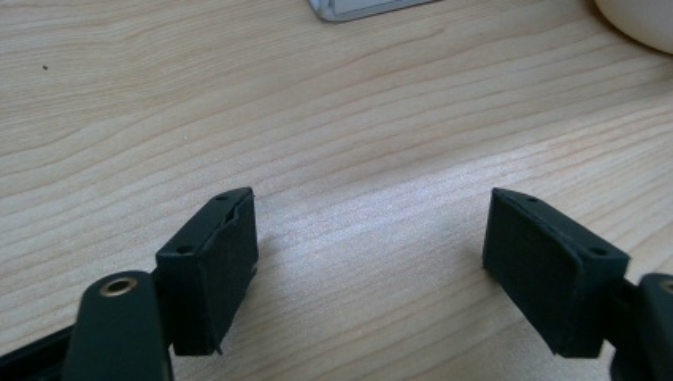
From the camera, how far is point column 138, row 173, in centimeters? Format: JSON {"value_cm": 12.0}
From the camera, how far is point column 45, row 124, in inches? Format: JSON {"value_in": 5.2}
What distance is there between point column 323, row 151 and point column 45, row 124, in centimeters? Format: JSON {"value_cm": 10.8}
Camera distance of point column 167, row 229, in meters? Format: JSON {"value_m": 0.110}
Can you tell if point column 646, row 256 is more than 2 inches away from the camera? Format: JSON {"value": true}
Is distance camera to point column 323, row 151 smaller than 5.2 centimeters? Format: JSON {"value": false}
